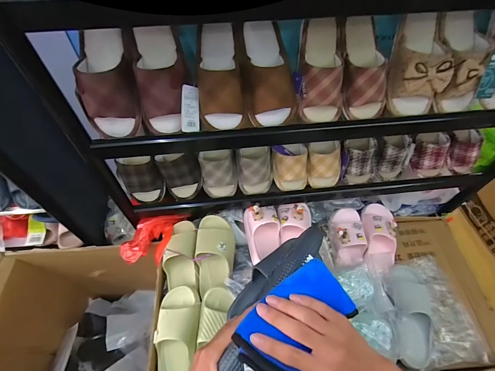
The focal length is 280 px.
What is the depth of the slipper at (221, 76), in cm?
56.8
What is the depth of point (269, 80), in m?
0.524
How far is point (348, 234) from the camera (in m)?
0.842
